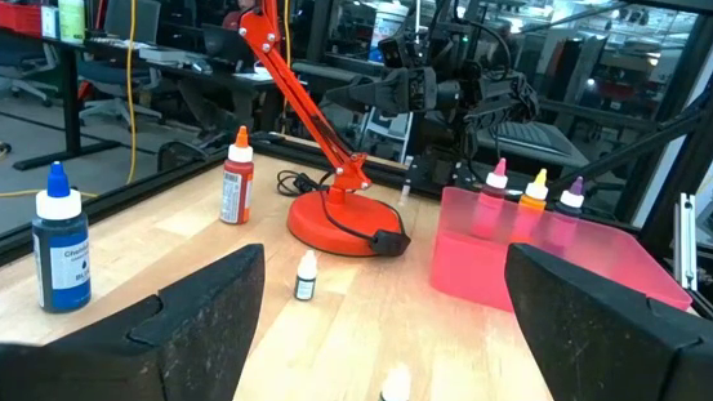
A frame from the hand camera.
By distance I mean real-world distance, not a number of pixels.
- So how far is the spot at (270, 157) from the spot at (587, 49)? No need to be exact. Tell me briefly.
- 3370 mm or so.
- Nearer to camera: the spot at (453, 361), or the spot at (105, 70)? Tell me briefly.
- I'd say the spot at (453, 361).
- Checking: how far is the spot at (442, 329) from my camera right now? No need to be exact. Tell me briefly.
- Looks like 403 mm.
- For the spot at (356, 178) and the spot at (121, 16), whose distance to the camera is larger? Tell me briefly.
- Probably the spot at (121, 16).
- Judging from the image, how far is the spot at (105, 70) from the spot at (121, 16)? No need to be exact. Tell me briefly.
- roughly 530 mm
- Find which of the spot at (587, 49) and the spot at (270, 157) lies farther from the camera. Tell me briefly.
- Probably the spot at (587, 49).
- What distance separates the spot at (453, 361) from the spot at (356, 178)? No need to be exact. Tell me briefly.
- 261 mm
